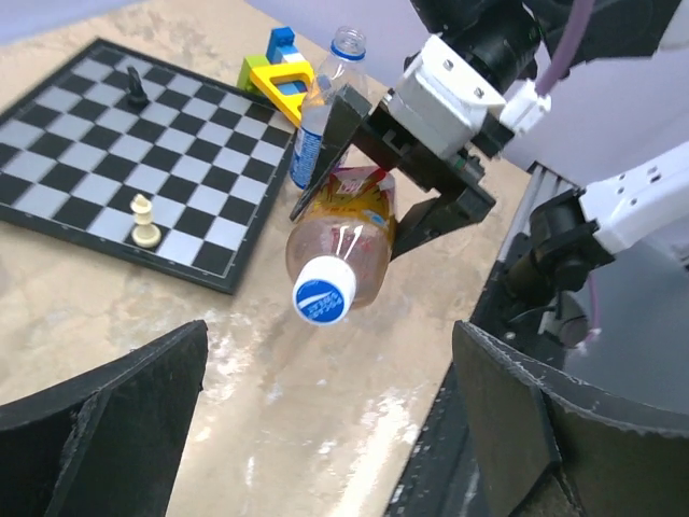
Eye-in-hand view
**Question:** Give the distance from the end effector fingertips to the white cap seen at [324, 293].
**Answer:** ~6.0 centimeters

